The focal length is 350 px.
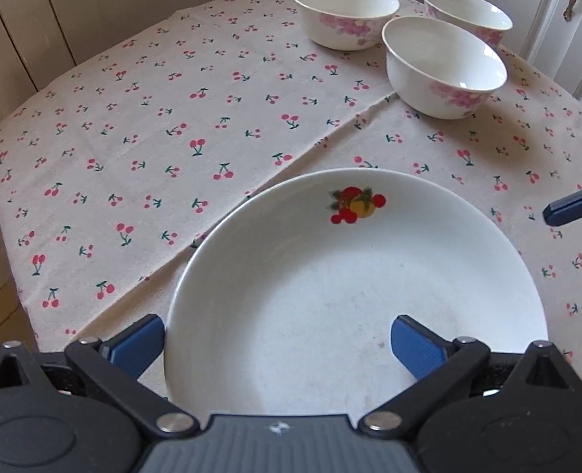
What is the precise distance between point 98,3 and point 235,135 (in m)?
0.474

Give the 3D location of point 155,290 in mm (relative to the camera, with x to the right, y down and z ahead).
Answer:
(-80, 32, 198)

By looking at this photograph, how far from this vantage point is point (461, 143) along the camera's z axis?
25.6 cm

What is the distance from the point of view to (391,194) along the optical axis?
0.179m

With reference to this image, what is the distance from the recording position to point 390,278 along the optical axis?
0.588ft

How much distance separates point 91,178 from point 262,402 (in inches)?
8.19

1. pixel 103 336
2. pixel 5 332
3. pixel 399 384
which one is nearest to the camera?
pixel 399 384

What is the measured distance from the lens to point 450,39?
0.867 ft

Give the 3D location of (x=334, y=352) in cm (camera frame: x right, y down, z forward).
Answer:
(2.1, 5.5, 16.1)

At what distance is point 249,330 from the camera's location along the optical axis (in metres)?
0.159

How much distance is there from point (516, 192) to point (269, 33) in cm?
28.8

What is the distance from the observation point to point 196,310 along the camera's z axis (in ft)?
0.478

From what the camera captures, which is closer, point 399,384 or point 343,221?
point 399,384

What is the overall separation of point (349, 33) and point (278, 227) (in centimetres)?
21.7

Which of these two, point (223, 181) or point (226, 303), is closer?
point (226, 303)

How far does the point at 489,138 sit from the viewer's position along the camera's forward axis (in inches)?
10.27

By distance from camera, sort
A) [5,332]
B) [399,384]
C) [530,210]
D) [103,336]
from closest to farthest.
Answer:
[399,384] → [103,336] → [530,210] → [5,332]

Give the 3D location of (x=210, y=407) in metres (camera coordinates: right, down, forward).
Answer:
(-0.032, 0.068, 0.127)

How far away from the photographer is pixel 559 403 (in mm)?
53

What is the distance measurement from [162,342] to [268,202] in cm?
8.0

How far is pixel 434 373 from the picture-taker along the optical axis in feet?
0.260

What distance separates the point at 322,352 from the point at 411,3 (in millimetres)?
462

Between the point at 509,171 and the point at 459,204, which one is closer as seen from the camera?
the point at 459,204
